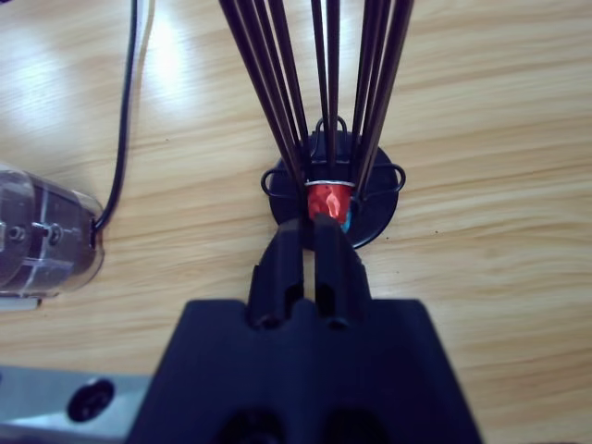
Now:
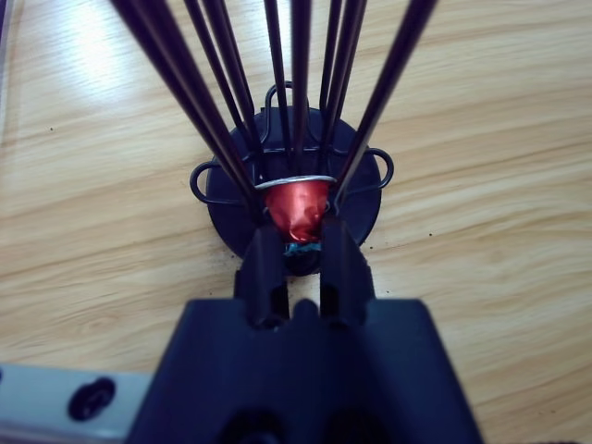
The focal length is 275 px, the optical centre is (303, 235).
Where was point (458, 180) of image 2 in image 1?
[464, 191]
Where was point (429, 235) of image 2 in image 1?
[435, 232]
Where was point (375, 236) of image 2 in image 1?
[390, 230]
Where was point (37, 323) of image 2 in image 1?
[149, 270]
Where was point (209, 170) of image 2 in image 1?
[273, 174]
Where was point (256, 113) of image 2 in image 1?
[309, 134]
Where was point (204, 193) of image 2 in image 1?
[270, 190]
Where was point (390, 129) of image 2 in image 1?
[411, 148]
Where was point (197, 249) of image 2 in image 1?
[260, 229]
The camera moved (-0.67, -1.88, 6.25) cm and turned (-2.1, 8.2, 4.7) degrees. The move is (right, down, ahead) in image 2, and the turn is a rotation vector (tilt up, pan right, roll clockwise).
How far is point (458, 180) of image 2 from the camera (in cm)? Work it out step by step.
Match in image 1: (464, 191)
Lens distortion: small
With the camera's turn undone = (464, 191) rotated by (2.1, -8.2, -4.7) degrees = (412, 173)
Disparity in x = 412 - 458 = -46 px
Pixels from centre = 412 - 303 = 109 px
Depth = (focal length × move right - pixels from centre × move ahead) / disparity = (275 × (-0.67) - 109 × 6.25) / (-46) = (-184.25 - 681.25) / (-46) = -865.5 / (-46) = 18.8 cm
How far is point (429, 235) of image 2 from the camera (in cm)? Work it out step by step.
Match in image 1: (435, 232)
Lens distortion: small
With the camera's turn undone = (435, 232) rotated by (2.1, -8.2, -4.7) degrees = (389, 214)
Disparity in x = 389 - 429 = -40 px
Pixels from centre = 389 - 303 = 86 px
Depth = (focal length × move right - pixels from centre × move ahead) / disparity = (275 × (-0.67) - 86 × 6.25) / (-40) = (-184.25 - 537.5) / (-40) = -721.75 / (-40) = 18.0 cm
